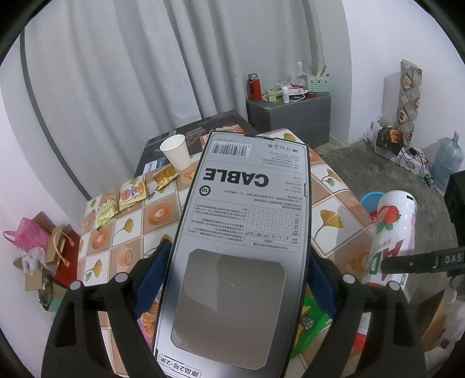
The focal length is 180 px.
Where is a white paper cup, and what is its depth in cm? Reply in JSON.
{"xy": [173, 147], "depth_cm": 48.1}
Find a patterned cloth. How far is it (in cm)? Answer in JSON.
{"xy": [343, 228], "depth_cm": 28.5}
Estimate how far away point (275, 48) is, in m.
0.974
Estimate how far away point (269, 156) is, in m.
0.118
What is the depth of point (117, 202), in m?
0.460
